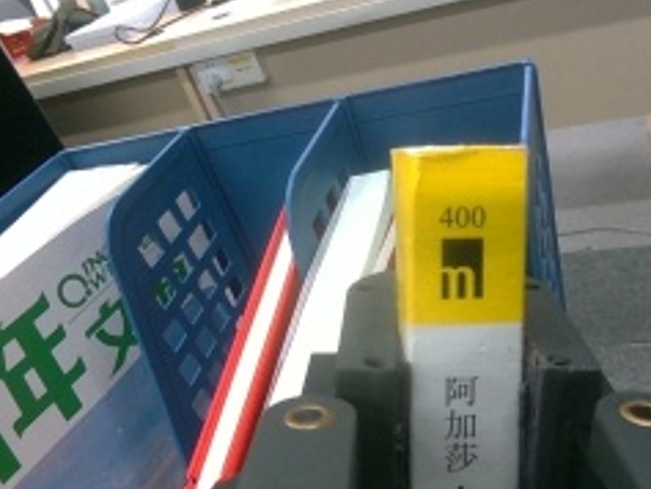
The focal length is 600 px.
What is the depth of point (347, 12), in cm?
134.9
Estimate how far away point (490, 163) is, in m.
0.074
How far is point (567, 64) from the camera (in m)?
1.375
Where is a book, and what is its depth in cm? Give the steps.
Location: (460, 223)
Edge pixels: (410, 376), (520, 376)
Span in the image = 520 - 410 = 110 px
Real span ≈ 1.5 cm
Depth = focal length · real span / span in the image = 600 · 1.5 / 110 = 8.2 cm
